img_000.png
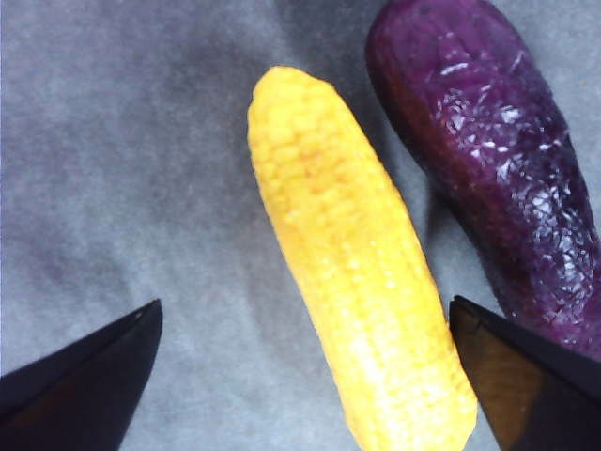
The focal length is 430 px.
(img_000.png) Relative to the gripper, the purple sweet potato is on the right.
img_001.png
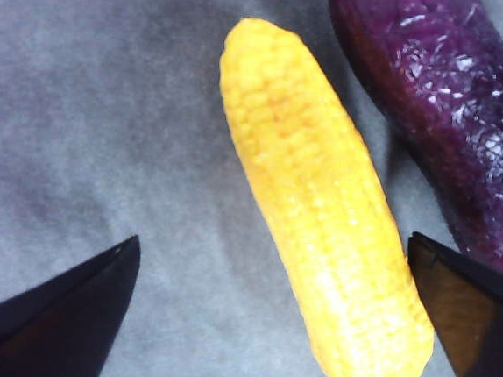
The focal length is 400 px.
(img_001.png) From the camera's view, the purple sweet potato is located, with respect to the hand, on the right.
